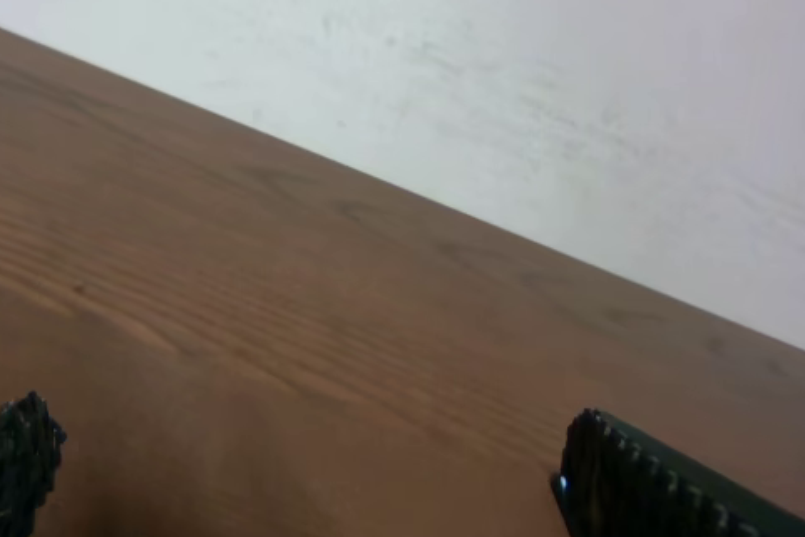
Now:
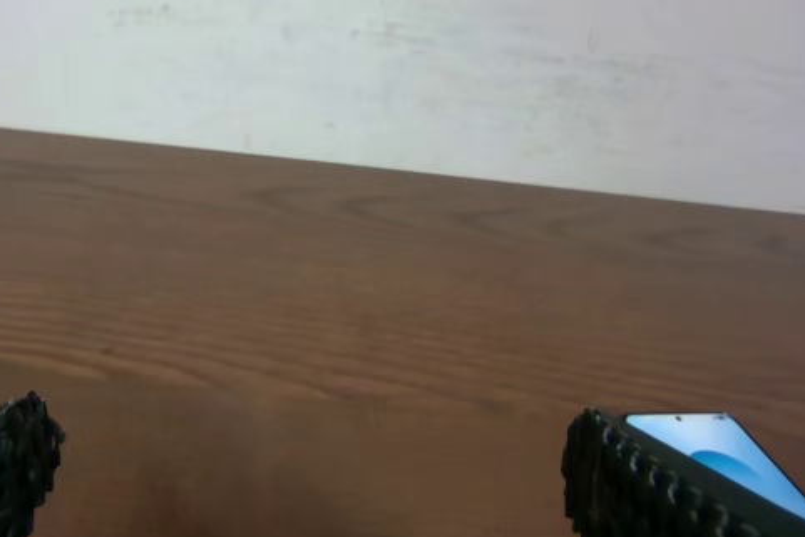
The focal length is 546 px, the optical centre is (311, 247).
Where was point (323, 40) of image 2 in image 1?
[359, 40]
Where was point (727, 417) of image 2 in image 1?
hidden
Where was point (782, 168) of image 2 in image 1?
[738, 279]
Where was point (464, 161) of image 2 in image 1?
[458, 194]
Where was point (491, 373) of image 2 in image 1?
[446, 404]
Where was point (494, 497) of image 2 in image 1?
[429, 524]
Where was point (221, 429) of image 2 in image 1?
[180, 396]
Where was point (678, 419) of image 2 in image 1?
hidden
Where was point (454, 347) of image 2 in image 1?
[417, 370]
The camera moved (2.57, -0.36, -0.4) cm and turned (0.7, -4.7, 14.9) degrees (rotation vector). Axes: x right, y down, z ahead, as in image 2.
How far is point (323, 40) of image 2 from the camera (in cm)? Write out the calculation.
Match in image 1: (359, 40)
Lens distortion: small
Without the rotation = (359, 40) rotated by (-0.7, 4.7, -14.9) degrees = (349, 35)
Disparity in x = 349 − 323 = 26 px
Pixels from centre = 349 − 311 = 38 px
Depth = (focal length × move right − pixels from centre × move ahead) / disparity = (546 × 2.57 − 38 × (-0.4)) / 26 = (1403.22 − (-15.2)) / 26 = 1418.42 / 26 = 54.6 cm
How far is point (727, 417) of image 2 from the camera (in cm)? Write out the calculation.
Match in image 1: hidden, so can't triangulate
Estimated depth ≈ 33.0 cm
